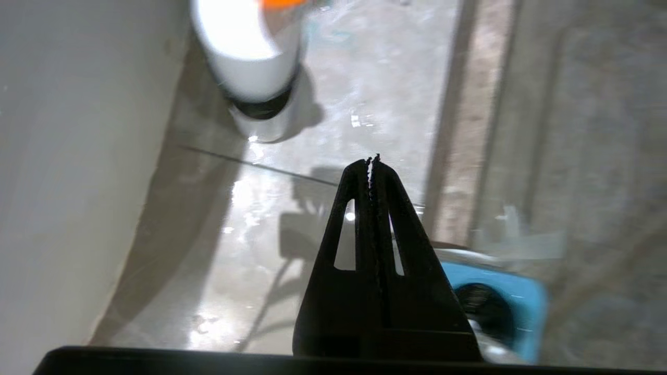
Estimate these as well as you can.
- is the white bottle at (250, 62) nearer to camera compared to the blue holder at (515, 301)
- yes
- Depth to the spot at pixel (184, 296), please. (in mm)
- around 362 mm
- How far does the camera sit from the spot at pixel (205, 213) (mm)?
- around 367 mm
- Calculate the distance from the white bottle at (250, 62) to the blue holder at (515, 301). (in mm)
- around 240 mm
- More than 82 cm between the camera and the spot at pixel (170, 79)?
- no
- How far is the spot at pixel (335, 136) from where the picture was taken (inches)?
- around 15.5 in
